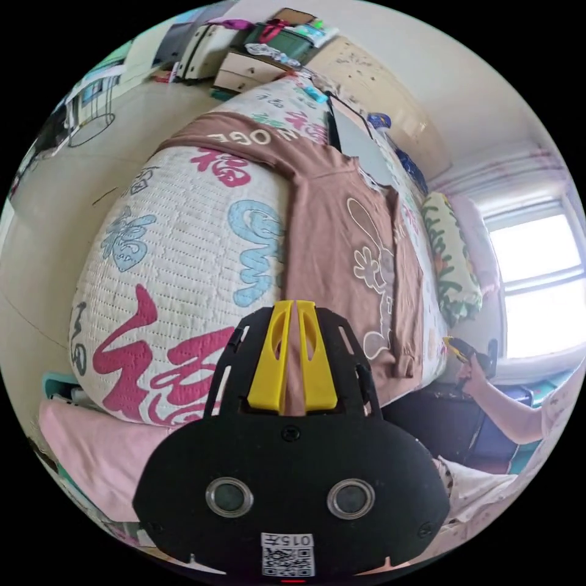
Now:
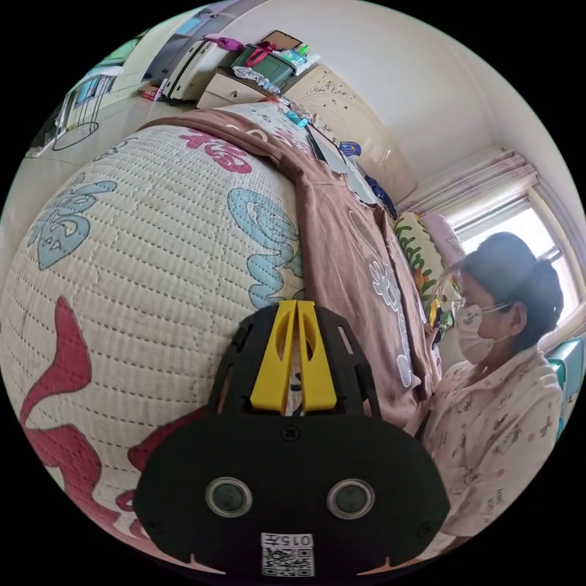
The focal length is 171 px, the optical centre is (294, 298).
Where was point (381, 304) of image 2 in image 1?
[359, 286]
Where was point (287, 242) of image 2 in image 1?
[275, 238]
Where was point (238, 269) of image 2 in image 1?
[234, 261]
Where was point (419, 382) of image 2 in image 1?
[391, 359]
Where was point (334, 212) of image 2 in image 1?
[327, 203]
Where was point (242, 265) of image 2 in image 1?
[236, 258]
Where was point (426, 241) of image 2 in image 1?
[451, 225]
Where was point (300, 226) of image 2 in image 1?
[287, 222]
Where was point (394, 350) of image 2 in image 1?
[365, 326]
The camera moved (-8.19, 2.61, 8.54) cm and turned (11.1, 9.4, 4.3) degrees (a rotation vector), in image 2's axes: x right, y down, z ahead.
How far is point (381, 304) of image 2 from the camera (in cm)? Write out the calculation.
In image 1: (359, 286)
Lens distortion: too large to triangulate
Depth by eye ~ 30.6 cm
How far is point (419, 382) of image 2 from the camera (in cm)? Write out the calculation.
In image 1: (391, 359)
Lens distortion: too large to triangulate
Depth by eye ~ 30.7 cm
